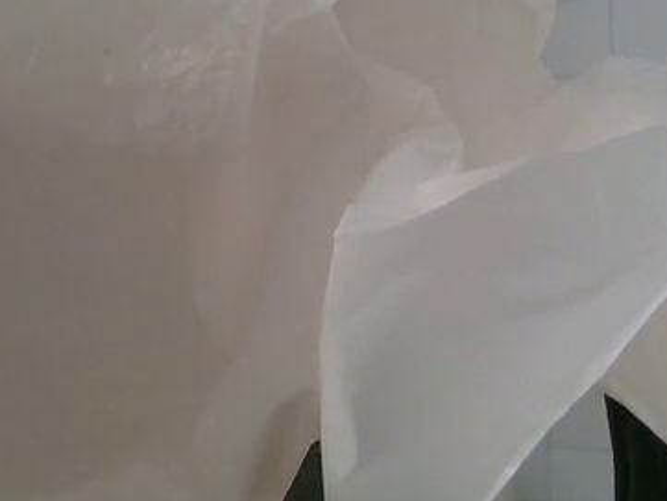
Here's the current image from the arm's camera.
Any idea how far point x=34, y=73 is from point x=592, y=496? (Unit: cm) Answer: 75.0
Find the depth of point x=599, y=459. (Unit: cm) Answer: 79.5
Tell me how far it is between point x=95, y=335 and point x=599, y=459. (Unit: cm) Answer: 68.0
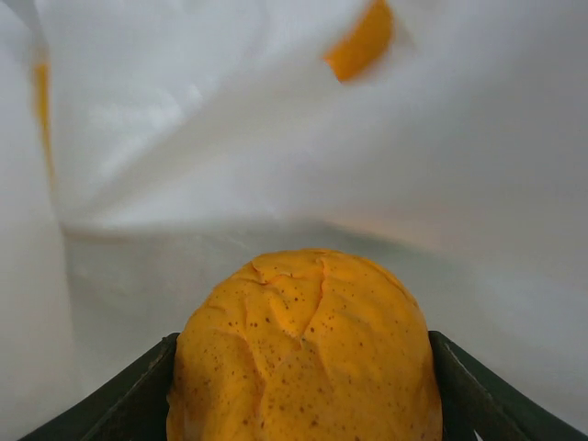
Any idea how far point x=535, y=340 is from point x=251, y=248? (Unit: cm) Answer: 14.9
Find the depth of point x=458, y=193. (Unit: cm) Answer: 20.7
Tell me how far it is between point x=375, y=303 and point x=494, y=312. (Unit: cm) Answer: 12.0
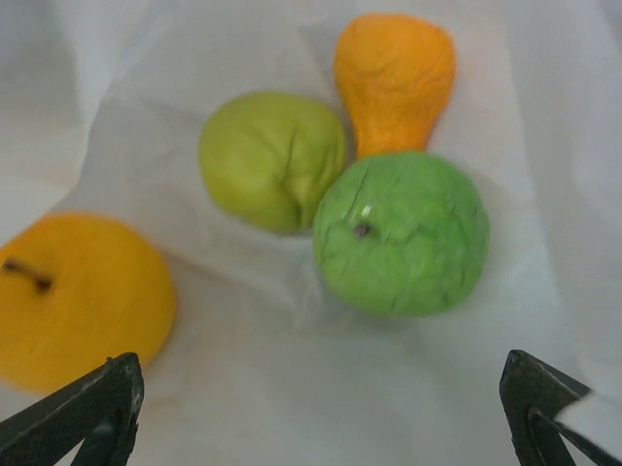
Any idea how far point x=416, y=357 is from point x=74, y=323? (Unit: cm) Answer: 14.7
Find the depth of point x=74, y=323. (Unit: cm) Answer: 15.0
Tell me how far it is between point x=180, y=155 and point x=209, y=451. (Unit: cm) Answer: 17.5
